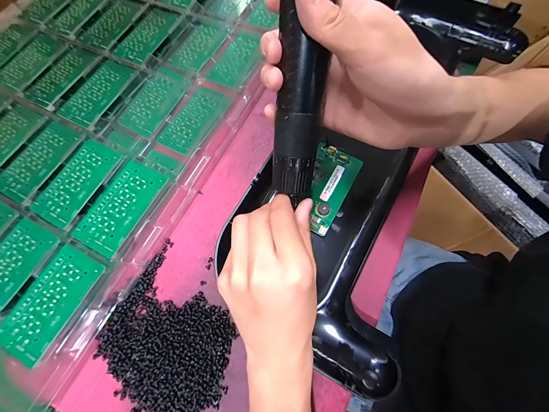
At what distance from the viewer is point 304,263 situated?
0.560 ft

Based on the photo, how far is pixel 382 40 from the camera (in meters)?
0.149

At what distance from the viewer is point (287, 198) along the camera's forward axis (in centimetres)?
21.1

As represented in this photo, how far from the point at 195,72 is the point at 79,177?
8.15 inches

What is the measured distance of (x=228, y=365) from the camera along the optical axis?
26.6cm

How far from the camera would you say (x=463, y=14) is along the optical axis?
361mm

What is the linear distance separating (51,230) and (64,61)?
0.264 metres

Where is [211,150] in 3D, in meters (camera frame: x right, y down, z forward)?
(-0.082, -0.072, 0.341)

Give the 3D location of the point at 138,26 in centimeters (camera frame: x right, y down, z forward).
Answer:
(-20.8, -27.4, 40.0)

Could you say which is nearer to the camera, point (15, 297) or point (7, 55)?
point (15, 297)

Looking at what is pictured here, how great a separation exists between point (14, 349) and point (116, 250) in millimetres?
125

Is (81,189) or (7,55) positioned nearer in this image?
(81,189)

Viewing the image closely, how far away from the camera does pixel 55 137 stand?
1.118 feet

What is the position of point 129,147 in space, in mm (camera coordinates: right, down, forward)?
(-191, -78, 345)

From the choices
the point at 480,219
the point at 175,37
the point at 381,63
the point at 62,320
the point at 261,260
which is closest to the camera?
the point at 381,63

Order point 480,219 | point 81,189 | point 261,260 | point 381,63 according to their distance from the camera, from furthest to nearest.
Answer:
point 480,219 → point 81,189 → point 261,260 → point 381,63

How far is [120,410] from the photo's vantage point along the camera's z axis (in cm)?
25.6

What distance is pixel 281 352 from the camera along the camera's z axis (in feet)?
0.623

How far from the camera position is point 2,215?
1.004 feet

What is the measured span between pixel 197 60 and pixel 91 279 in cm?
31.8

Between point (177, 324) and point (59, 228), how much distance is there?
174 mm

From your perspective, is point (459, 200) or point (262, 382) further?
point (459, 200)

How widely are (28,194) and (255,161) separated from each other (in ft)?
0.899
